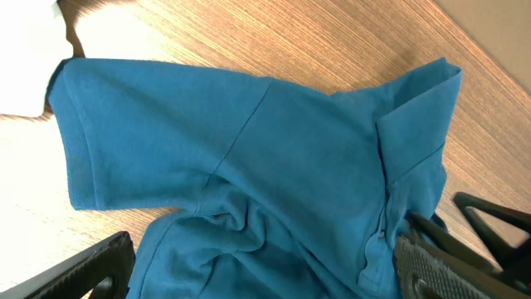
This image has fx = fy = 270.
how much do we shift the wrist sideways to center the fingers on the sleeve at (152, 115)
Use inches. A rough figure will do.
4 inches to the left, roughly.
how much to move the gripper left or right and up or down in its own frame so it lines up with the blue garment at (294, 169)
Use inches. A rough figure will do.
Move 1 inch to the right and 3 inches down.
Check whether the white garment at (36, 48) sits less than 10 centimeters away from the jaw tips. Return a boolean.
false
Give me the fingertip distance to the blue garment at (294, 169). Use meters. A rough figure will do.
Looks like 0.20 meters.
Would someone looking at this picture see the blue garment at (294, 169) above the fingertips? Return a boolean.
True.
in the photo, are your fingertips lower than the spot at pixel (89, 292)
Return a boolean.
False.
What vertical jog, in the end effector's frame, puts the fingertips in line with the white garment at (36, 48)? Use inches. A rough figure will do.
Go 2 inches up.
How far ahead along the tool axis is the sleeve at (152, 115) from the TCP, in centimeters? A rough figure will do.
16 centimeters ahead.
